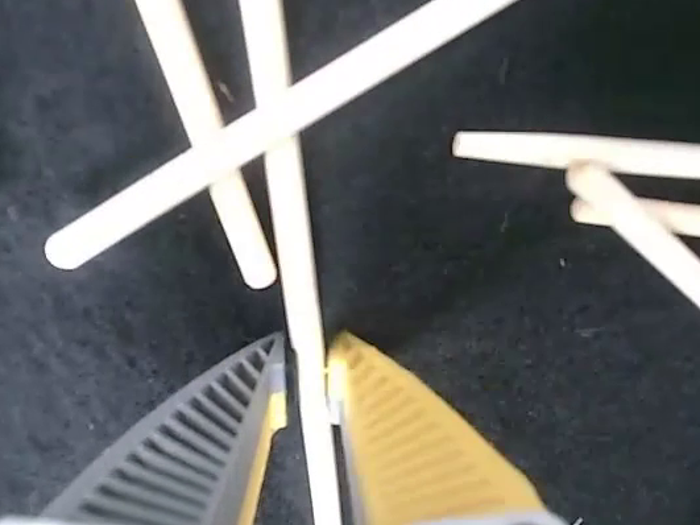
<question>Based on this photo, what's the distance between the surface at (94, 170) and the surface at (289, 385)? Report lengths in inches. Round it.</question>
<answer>2 inches or so.</answer>
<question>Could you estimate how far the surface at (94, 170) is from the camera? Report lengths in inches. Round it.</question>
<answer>Looks like 4 inches.</answer>
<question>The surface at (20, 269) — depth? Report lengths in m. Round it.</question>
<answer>Its depth is about 0.10 metres.</answer>
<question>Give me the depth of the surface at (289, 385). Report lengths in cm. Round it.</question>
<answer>Approximately 13 centimetres.</answer>
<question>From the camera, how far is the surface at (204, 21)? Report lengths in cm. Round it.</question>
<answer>9 centimetres from the camera.</answer>
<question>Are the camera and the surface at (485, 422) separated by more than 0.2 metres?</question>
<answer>no</answer>
